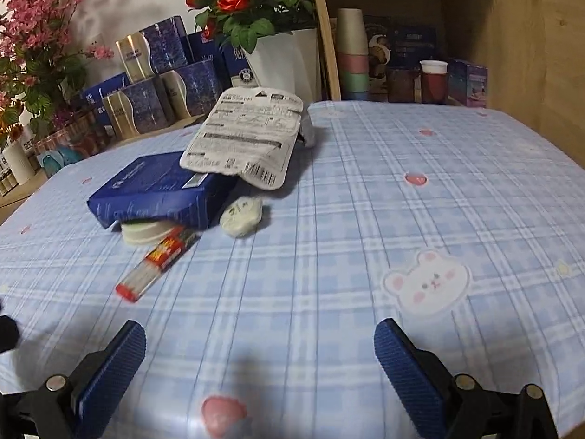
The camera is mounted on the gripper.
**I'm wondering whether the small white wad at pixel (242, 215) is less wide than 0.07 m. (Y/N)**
Y

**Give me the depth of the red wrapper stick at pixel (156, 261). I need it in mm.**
225

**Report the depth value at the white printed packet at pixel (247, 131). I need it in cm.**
29.4

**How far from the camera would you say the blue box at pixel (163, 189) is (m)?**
0.253

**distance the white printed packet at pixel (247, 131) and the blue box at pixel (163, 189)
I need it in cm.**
11.2

